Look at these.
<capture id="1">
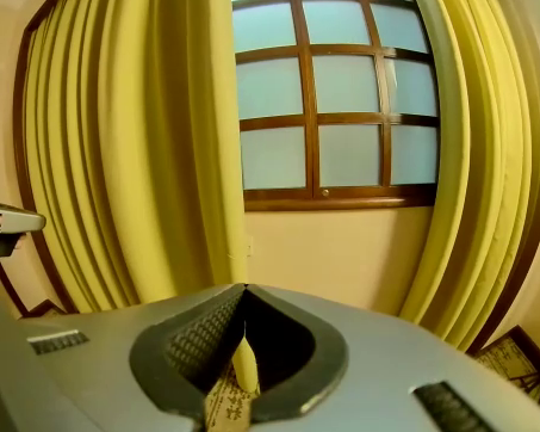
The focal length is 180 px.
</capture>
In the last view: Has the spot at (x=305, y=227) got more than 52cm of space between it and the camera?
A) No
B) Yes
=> B
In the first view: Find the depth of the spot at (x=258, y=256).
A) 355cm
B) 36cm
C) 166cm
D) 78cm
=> D
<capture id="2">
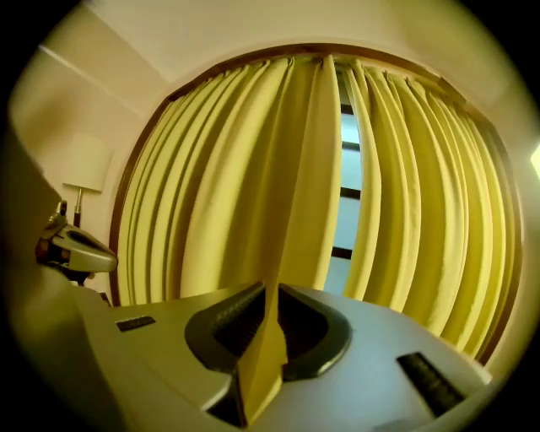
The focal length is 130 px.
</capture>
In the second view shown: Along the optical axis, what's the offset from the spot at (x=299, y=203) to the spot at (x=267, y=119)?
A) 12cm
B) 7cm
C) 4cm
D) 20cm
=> A
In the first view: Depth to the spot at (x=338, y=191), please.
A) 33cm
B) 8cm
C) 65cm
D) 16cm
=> C
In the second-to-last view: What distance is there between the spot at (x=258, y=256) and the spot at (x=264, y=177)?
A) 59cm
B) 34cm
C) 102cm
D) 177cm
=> B
